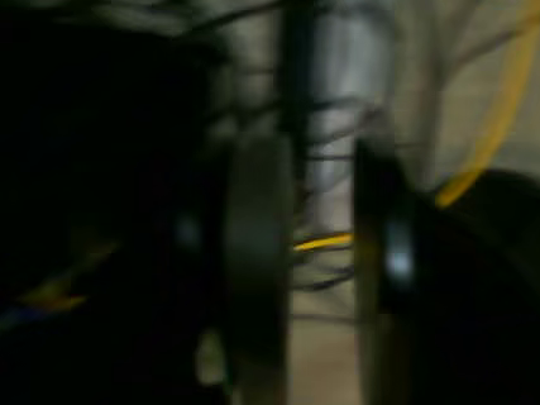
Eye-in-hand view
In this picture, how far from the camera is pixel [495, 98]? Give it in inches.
approximately 27.6 in
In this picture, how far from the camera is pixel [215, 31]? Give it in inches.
approximately 30.5 in
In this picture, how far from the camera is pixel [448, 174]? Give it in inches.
approximately 29.4 in
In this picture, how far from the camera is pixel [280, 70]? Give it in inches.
approximately 30.1 in
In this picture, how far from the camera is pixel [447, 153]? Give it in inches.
approximately 29.1 in
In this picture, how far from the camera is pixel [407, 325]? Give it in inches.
approximately 3.5 in
